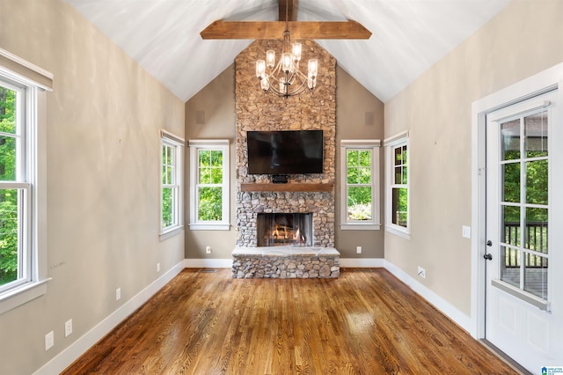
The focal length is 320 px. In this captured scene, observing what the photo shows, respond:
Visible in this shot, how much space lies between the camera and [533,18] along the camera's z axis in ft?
7.93

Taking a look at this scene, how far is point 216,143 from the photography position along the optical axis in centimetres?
579

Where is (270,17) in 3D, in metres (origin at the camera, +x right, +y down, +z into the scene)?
(-0.18, -2.76, 5.14)

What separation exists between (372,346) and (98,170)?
10.2 ft

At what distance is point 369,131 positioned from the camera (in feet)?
19.2

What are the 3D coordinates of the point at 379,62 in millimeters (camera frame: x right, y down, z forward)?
(1492, -1894, 4820)

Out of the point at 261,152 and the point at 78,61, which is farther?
the point at 261,152

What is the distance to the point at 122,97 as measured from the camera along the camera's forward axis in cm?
357

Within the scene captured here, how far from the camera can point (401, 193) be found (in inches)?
210

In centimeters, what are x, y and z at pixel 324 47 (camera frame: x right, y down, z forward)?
(76, -251, 566)

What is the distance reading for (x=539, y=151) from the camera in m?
2.46

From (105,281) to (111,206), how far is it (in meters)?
0.76

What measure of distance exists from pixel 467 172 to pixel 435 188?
75 cm

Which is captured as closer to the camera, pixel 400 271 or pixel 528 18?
pixel 528 18

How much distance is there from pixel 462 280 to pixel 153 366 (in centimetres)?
310

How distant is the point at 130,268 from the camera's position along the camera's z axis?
12.3ft

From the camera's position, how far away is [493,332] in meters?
2.95

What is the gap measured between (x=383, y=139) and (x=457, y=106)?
2.37 m

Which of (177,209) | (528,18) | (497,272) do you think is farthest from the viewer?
(177,209)

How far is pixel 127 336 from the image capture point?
3.12 m

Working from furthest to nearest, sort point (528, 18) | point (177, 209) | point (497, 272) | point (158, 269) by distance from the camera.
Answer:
point (177, 209), point (158, 269), point (497, 272), point (528, 18)

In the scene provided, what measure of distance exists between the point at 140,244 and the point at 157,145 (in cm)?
147

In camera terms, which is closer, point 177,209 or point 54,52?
point 54,52
